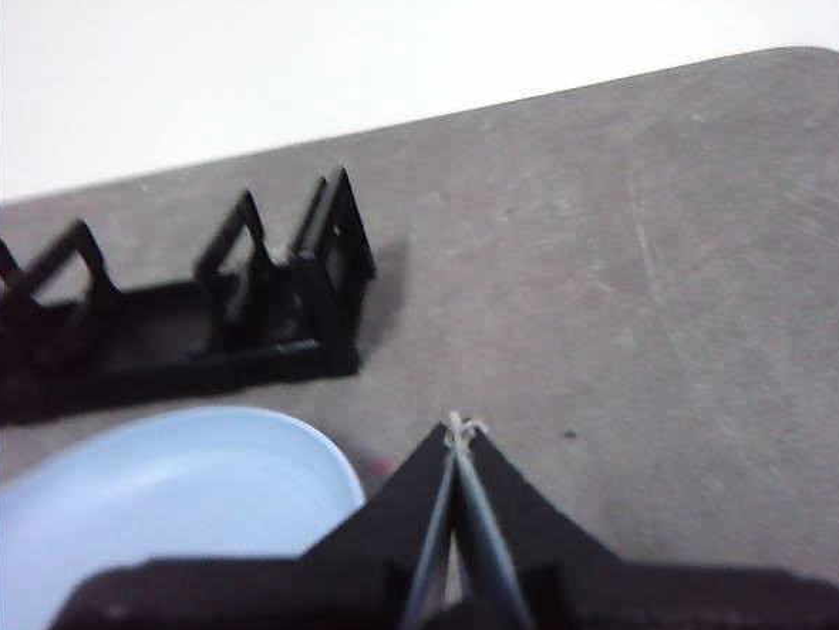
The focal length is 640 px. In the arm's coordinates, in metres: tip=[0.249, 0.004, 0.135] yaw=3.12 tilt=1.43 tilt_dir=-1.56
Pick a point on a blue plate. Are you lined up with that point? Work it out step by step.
Blue plate: at (152, 522)
Where the gripper would land if lowered straight down: below the image
Offset right in the image ~ -0.164 m
Offset up in the image ~ 0.104 m
Image right, in the arm's axes = (cos(yaw), sin(yaw)) = (cos(3.12), sin(3.12)) = (-1.000, 0.022)
Image up, in the arm's axes = (-sin(yaw), cos(yaw)) = (-0.022, -1.000)
Move = offset right * image right + offset up * image up = -0.164 * (-1.000, 0.022) + 0.104 * (-0.022, -1.000) = (0.162, -0.108) m
New position = tip + move = (0.249, 0.004) + (0.162, -0.108) = (0.411, -0.104) m
Length of the move = sqrt(0.162**2 + (-0.108)**2) = 0.195 m
Lined up (within 0.02 m)? 0.195 >= 0.02, so no
